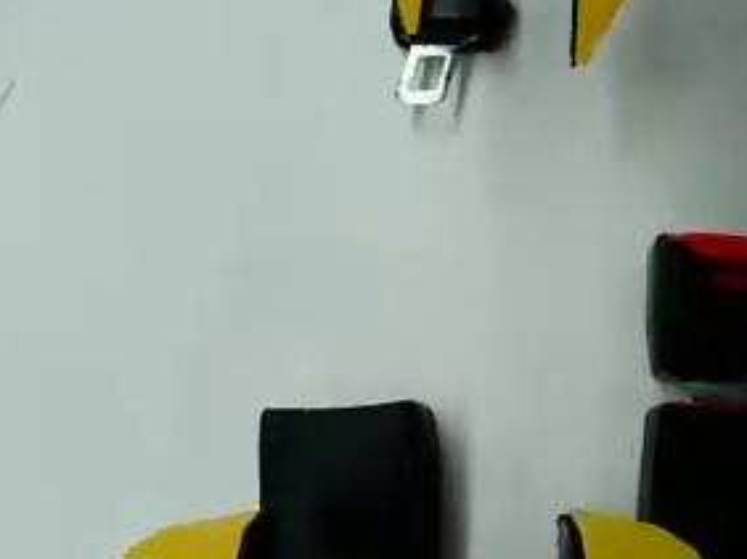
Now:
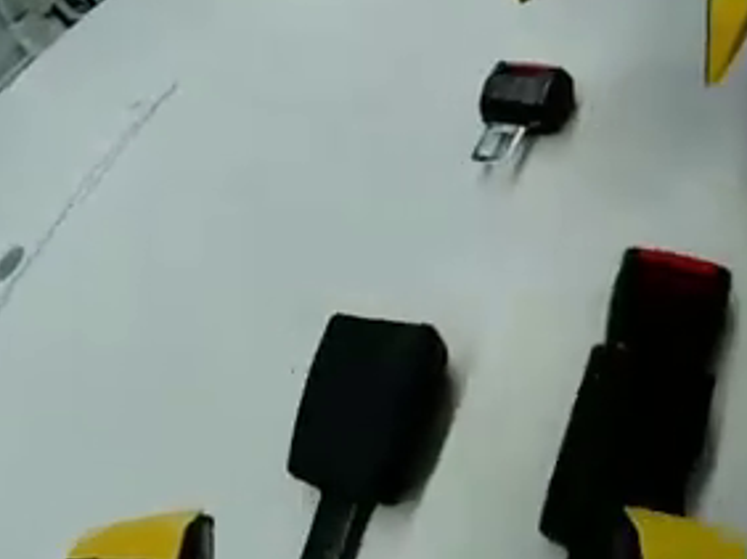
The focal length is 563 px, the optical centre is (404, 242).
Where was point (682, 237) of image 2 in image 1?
[704, 190]
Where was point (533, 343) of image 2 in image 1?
[552, 380]
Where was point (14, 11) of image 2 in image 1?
out of view
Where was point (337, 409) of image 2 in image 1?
[320, 553]
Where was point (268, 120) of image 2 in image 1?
[123, 109]
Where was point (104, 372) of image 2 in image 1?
[12, 499]
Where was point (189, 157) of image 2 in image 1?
[39, 180]
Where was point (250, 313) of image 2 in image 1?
[158, 397]
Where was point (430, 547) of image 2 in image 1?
out of view
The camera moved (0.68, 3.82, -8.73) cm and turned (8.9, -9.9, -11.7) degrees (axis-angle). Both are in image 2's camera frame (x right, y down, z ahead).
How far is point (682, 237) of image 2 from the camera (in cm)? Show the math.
In image 1: (704, 190)
Lens distortion: too large to triangulate
Estimated depth ~ 25.8 cm
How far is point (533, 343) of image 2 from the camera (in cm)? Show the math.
In image 1: (552, 380)
Lens distortion: small
Corrected for the turn = (552, 380) rotated by (-8.9, 9.9, 11.7) degrees = (628, 531)
Disparity in y = 531 - 343 = 188 px
Pixels from centre = 531 - 242 = 289 px
Depth = (focal length * move down - pixels from centre * move ahead) / disparity = (563 * 3.82 - 289 * (-8.73)) / 188 = (2150.66 - (-2522.97)) / 188 = 4673.63 / 188 = 24.9 cm
